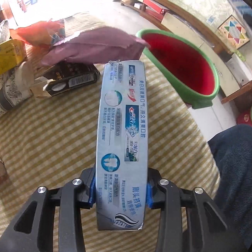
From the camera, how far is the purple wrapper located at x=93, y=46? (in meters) 0.108 m
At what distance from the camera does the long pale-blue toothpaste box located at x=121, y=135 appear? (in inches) 3.5 in
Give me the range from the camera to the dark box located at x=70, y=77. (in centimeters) 11.7 cm
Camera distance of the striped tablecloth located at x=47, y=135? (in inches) 4.7 in
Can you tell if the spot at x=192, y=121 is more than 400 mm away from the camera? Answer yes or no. No
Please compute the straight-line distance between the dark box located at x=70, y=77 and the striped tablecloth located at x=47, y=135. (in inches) 2.9 in
